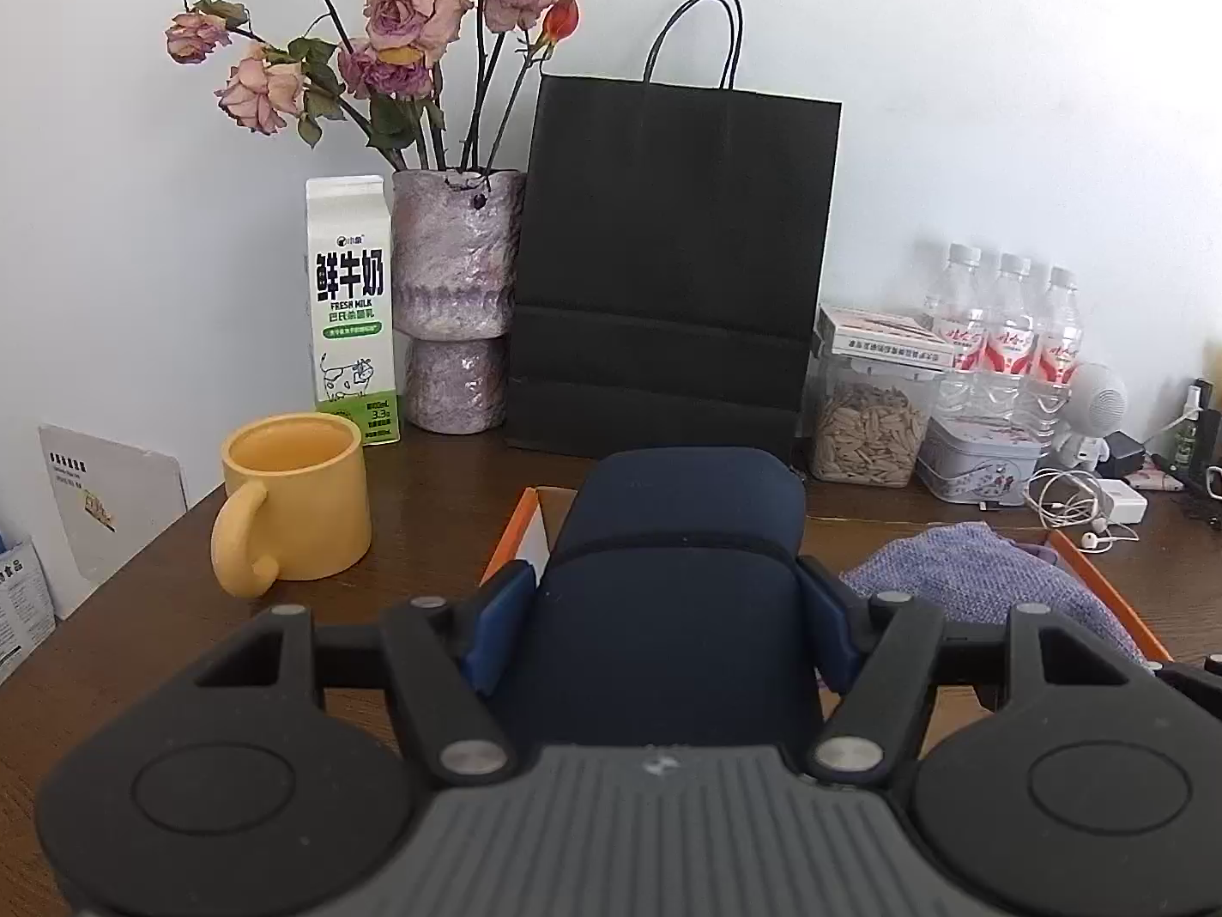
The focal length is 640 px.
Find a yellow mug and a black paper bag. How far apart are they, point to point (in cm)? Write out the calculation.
Yellow mug: pixel (292, 519), depth ≈ 32.6 cm
Black paper bag: pixel (674, 209), depth ≈ 50.6 cm
Difference in the image plane ≈ 32.0 cm
Depth difference = 50.6 - 32.6 = 18.0 cm
Straight-line distance = √(difference in the image plane² + depth difference²) = √(32.0² + 18.0²) = 36.7 cm
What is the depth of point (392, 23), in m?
0.365
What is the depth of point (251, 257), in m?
0.633
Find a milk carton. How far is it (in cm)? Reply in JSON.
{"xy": [345, 209], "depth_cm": 46.3}
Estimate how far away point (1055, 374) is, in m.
0.586
